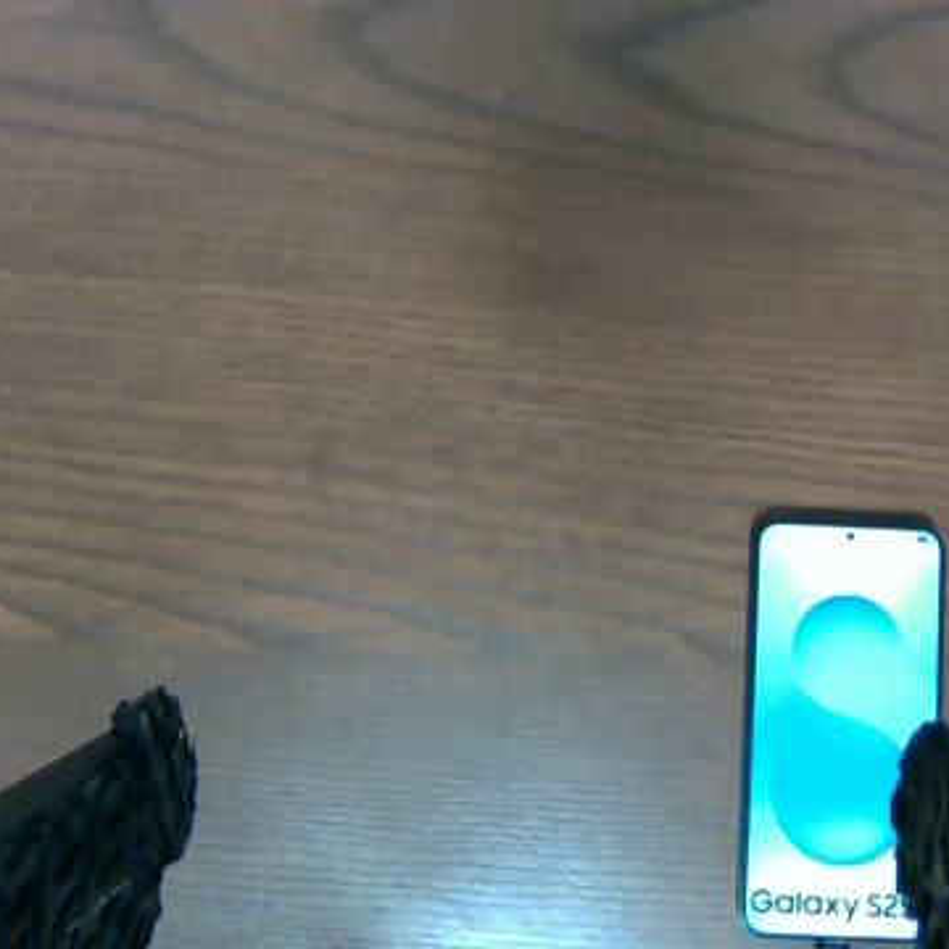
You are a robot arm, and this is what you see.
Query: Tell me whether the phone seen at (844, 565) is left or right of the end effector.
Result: Right.
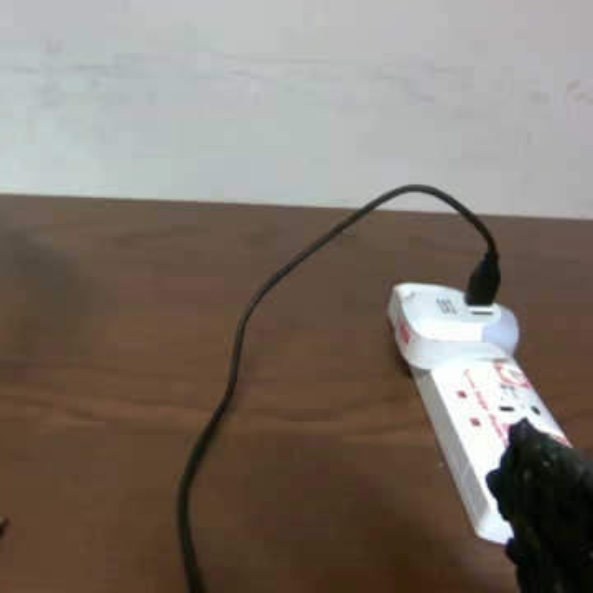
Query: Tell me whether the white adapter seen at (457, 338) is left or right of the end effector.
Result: Right.
